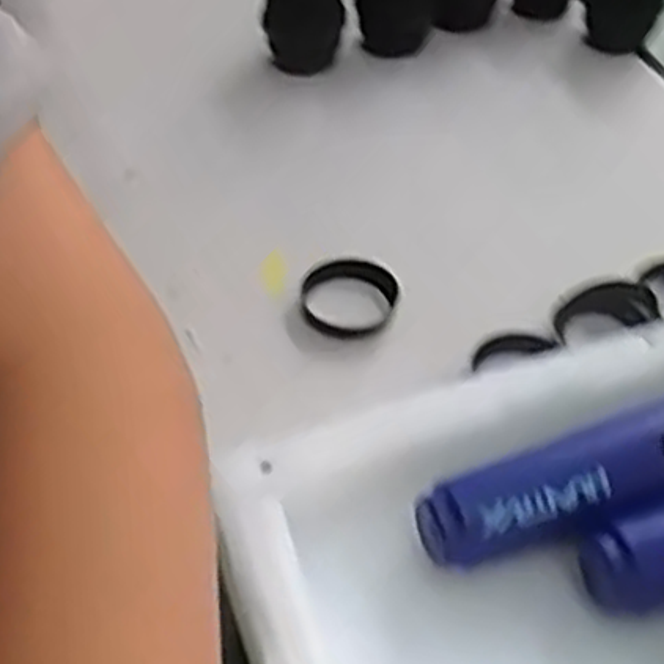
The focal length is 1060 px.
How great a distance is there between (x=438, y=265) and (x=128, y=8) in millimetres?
274

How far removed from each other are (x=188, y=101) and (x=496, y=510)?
15.07 inches

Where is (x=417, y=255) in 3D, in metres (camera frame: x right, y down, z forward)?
(0.047, -0.042, 0.580)

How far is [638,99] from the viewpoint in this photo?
63.7 cm

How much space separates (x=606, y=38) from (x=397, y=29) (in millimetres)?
133

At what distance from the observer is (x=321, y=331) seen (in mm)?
464

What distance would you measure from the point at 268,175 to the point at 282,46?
77 millimetres

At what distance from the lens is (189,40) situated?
644mm

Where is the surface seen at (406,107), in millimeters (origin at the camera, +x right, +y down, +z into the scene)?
(44, -133, 627)

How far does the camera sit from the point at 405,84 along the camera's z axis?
631mm

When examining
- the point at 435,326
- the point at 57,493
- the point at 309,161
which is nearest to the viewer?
the point at 57,493

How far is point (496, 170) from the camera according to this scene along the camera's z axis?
61.0 cm

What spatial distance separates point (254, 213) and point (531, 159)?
16.3 centimetres

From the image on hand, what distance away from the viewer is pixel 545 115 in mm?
622

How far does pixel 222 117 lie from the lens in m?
0.632

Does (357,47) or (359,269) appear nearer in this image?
(359,269)

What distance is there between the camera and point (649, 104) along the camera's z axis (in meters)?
0.630

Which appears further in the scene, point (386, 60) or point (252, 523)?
point (386, 60)

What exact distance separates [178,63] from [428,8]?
0.156 meters

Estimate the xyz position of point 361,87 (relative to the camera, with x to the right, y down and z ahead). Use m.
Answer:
(0.018, -0.148, 0.640)

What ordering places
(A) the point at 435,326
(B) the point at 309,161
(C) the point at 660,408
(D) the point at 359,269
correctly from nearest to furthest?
(C) the point at 660,408, (D) the point at 359,269, (A) the point at 435,326, (B) the point at 309,161

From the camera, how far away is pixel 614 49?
0.666m

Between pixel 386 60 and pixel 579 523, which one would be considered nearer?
pixel 579 523
